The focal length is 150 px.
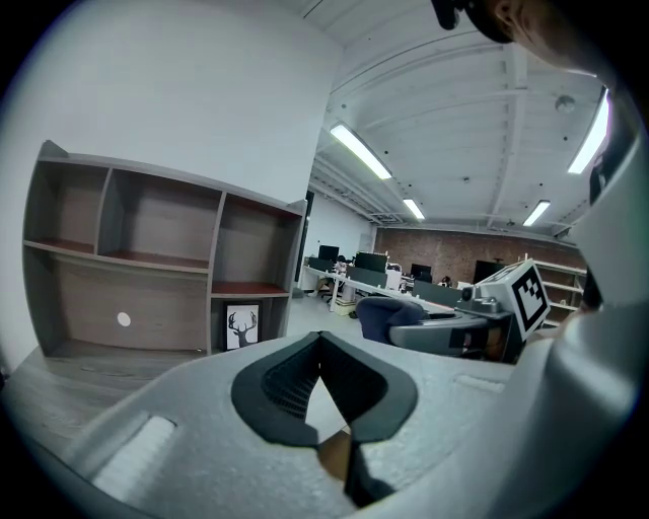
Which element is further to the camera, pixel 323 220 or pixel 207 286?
pixel 323 220

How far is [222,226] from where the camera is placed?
1.512ft

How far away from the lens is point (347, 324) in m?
2.566

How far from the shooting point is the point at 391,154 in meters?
2.136

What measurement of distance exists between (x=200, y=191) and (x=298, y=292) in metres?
3.439

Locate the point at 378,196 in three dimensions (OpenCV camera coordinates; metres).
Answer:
(1.490, -1.606, 3.771)

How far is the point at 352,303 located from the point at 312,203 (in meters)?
2.680

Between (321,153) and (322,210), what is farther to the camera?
(322,210)

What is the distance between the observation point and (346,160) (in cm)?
257.7

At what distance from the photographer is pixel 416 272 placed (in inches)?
170.37

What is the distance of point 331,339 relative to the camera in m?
0.095

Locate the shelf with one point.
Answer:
[152,264]

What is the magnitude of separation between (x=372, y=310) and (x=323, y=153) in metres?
2.997

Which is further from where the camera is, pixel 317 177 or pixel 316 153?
pixel 317 177

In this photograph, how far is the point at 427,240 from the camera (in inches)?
177.79

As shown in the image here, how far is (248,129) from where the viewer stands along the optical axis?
0.454 metres

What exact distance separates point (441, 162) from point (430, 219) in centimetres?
275.7

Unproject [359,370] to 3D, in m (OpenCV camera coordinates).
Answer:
(0.019, 0.060, 0.068)
